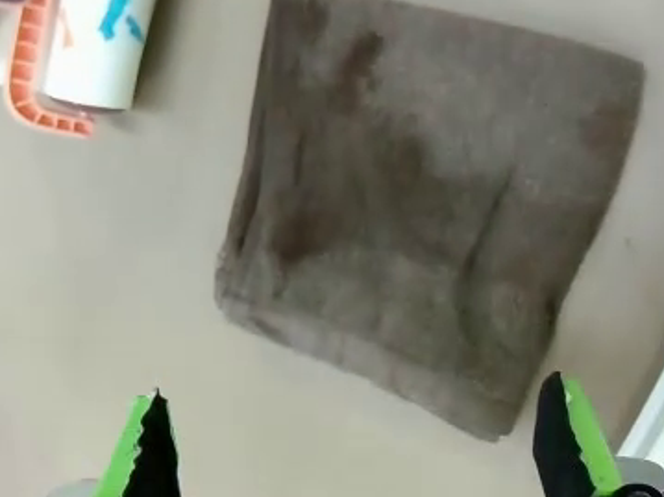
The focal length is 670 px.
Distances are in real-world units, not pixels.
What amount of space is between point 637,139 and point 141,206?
24.4 cm

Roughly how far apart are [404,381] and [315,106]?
12.3cm

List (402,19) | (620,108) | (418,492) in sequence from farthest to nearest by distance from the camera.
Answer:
(418,492), (402,19), (620,108)

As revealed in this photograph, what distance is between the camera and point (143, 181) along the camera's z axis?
344mm

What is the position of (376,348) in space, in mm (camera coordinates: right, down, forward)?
(19, 42, 281)

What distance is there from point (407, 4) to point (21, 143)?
258mm

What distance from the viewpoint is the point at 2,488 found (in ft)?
1.456

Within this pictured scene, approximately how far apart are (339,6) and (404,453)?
7.80 inches

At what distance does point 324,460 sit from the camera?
0.316 m

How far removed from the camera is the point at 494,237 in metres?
0.259

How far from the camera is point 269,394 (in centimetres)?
32.6

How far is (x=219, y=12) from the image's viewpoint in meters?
0.311

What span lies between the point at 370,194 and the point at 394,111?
0.036 meters

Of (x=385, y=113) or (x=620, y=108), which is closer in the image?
(x=620, y=108)

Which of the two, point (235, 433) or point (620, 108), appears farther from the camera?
point (235, 433)

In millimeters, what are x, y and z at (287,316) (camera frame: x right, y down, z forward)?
(-19, 30, 297)

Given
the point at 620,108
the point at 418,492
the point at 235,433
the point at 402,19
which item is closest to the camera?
the point at 620,108

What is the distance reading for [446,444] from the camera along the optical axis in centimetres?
28.8

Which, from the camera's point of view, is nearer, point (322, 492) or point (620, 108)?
point (620, 108)

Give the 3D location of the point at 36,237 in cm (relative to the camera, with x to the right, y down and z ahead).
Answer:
(-18.1, -0.6, 38.8)

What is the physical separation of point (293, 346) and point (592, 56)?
176mm

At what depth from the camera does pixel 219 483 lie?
13.65 inches

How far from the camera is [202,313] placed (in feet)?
1.107
